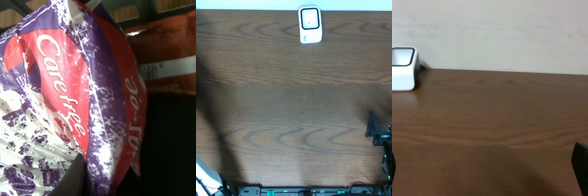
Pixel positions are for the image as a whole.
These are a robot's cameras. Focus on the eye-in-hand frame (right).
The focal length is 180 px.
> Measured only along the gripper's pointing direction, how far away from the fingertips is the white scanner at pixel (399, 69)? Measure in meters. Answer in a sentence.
The axial distance from the jaws to the white scanner at pixel (399, 69) is 0.365 m.
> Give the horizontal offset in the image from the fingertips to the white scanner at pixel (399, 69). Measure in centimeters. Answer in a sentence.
To line the gripper up with the white scanner at pixel (399, 69), it needs to move 20.5 cm to the left.
